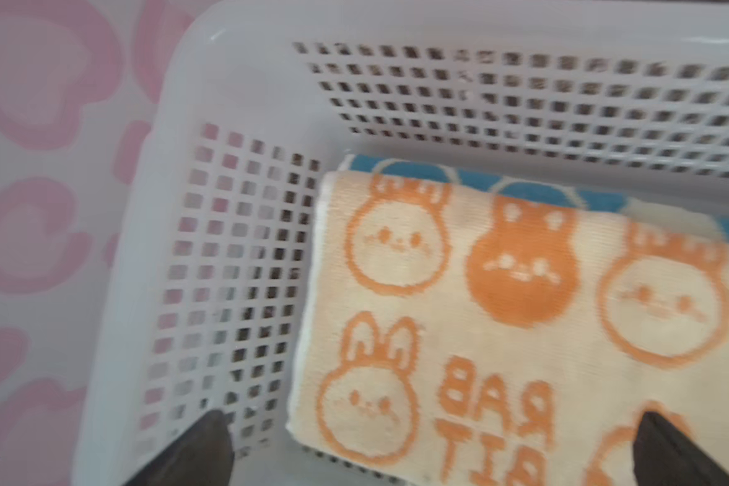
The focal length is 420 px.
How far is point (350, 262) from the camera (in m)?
0.19
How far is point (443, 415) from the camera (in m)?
0.19
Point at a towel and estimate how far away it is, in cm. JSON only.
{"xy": [503, 320], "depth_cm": 19.0}
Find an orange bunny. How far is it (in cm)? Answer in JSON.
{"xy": [366, 403], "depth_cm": 19.9}
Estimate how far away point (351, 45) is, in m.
0.18
